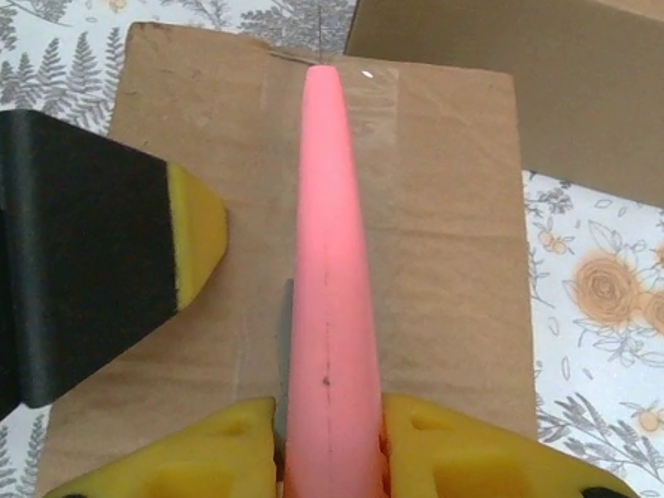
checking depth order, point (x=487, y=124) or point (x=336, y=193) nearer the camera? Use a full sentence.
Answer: Depth-wise, of point (x=487, y=124) and point (x=336, y=193), the nearer is point (x=336, y=193).
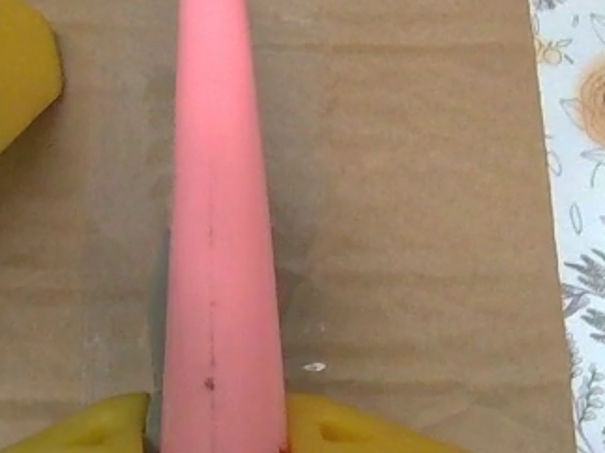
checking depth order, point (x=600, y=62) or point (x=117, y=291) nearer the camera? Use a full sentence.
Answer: Depth-wise, of point (x=600, y=62) and point (x=117, y=291), the nearer is point (x=117, y=291).
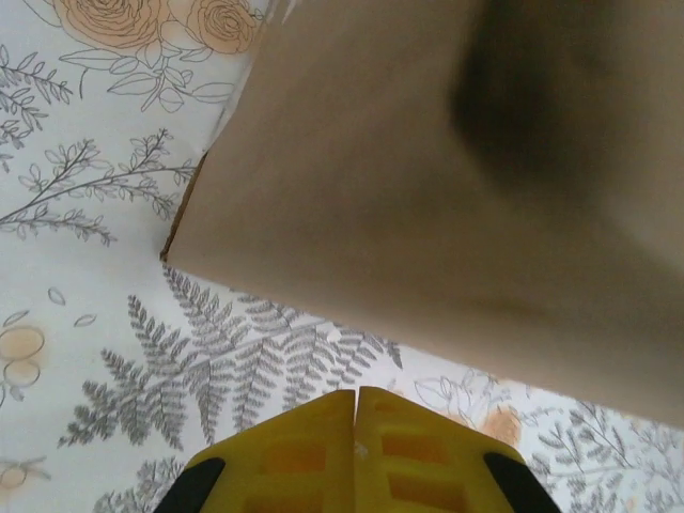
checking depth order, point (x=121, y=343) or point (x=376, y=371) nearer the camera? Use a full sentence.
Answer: Depth-wise, of point (x=121, y=343) and point (x=376, y=371), the nearer is point (x=121, y=343).
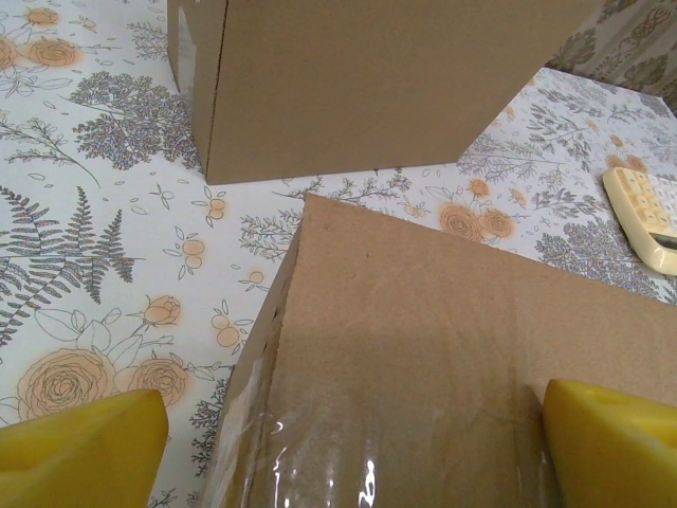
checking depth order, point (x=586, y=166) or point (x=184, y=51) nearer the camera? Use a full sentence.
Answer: Depth-wise, of point (x=586, y=166) and point (x=184, y=51), the nearer is point (x=184, y=51).
